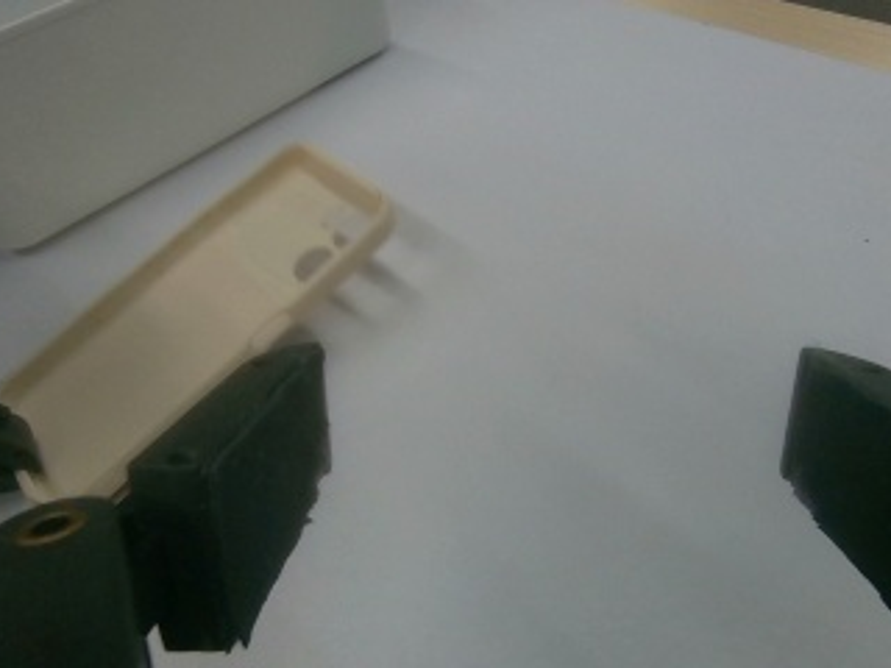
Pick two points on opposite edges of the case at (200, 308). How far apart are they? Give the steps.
Real span ≈ 17.5 cm
Endpoints: (39, 453), (352, 173)
Span in the image = sqrt((352 - 39)^2 + (453 - 173)^2) = 420 px
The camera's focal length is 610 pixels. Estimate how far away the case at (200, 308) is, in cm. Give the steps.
Distance from the camera = focal length * real span / span in the image = 610 * 17.5 / 420 = 25.4 cm
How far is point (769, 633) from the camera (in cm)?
17.0
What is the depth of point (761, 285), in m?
0.247
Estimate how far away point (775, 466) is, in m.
0.199
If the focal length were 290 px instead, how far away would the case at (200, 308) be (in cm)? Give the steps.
Distance from the camera = focal length * real span / span in the image = 290 * 17.5 / 420 = 12.1 cm
